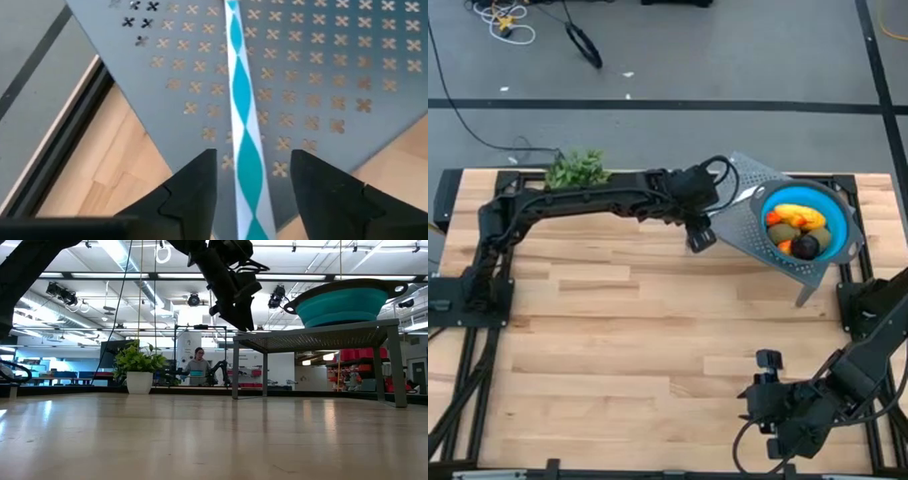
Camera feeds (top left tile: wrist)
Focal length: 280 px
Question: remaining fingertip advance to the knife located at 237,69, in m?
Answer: 0.033 m

